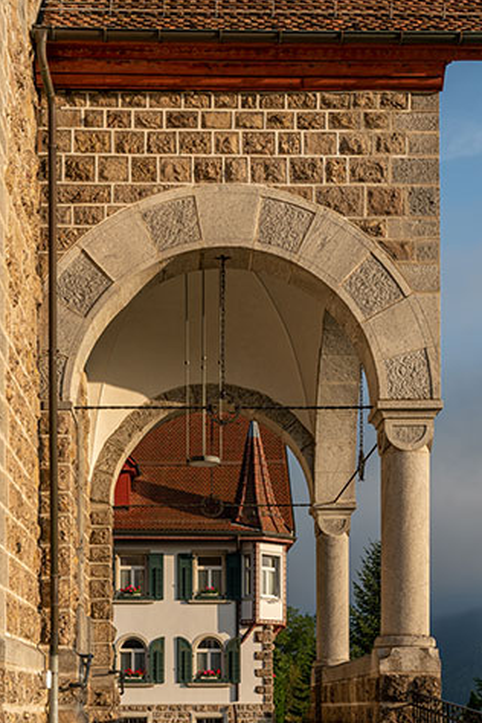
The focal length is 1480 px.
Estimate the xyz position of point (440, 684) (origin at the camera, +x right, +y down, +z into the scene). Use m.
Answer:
(1.67, 2.71, 12.53)

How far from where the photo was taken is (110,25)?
12.8 metres

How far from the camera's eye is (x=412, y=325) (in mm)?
12932

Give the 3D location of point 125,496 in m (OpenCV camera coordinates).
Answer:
(-3.00, 3.52, 38.62)

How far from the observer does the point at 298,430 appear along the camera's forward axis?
2046cm

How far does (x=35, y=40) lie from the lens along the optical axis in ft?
41.0

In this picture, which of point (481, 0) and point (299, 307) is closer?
point (481, 0)

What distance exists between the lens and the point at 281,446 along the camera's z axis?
41.5 meters

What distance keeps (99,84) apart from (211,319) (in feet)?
22.0

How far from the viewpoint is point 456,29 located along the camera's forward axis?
13.0 m

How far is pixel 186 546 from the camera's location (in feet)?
130

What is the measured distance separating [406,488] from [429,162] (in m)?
2.88

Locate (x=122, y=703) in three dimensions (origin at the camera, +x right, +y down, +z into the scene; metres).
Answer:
(-3.08, 8.91, 38.67)

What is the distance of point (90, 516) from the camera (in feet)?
62.2

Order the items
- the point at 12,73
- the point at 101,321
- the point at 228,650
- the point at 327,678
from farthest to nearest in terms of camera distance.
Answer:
the point at 228,650 > the point at 327,678 > the point at 101,321 > the point at 12,73

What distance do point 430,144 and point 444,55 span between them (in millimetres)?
796

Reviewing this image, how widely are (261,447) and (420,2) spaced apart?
1116 inches

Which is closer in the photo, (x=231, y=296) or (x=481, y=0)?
(x=481, y=0)

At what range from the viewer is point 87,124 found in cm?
1305

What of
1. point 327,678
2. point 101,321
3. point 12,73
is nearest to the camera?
point 12,73

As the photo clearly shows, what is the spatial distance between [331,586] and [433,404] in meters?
7.47

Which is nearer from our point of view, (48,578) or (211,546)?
(48,578)

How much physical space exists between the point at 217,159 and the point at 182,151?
12.5 inches
